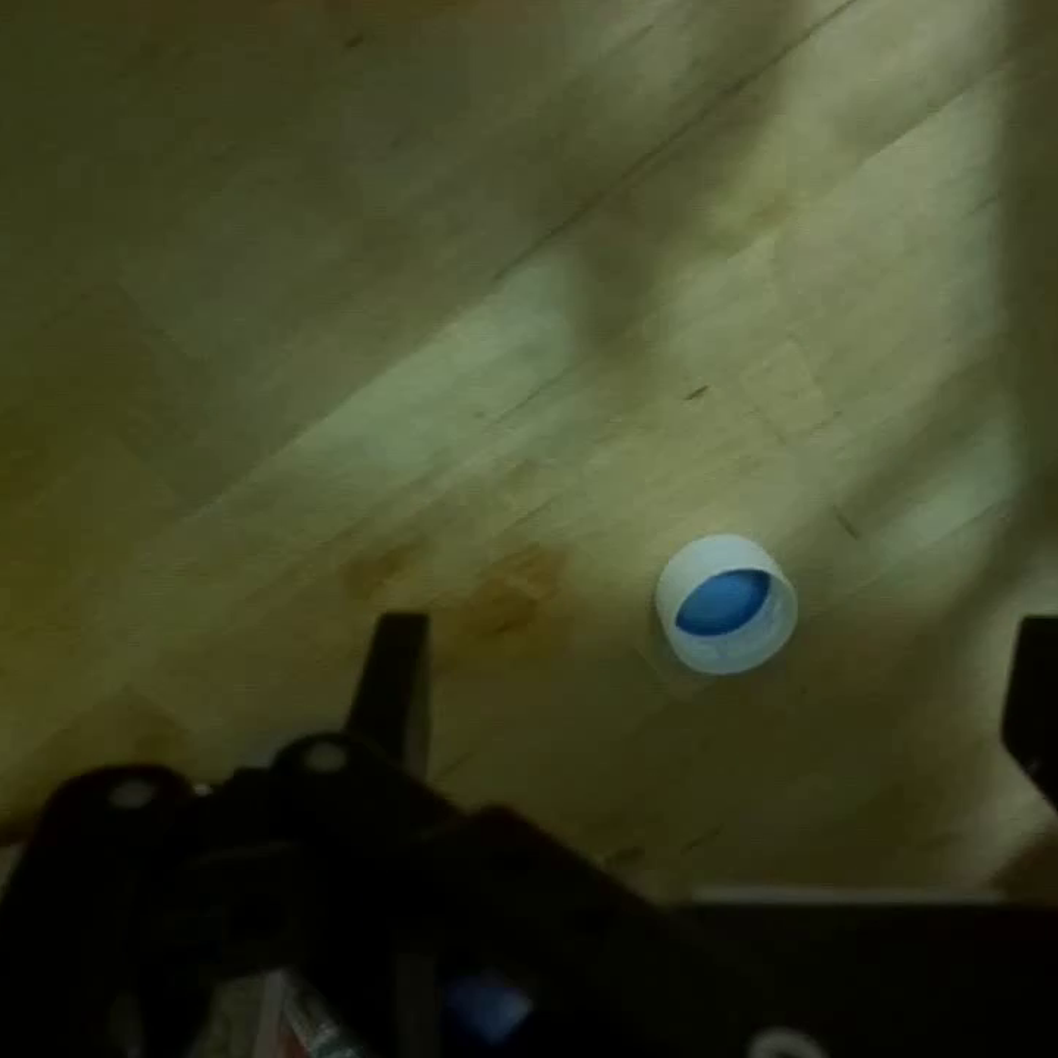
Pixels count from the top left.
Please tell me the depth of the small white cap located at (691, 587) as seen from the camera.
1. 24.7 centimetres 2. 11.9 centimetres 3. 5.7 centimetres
1
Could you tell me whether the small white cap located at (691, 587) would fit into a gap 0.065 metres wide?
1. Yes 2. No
1
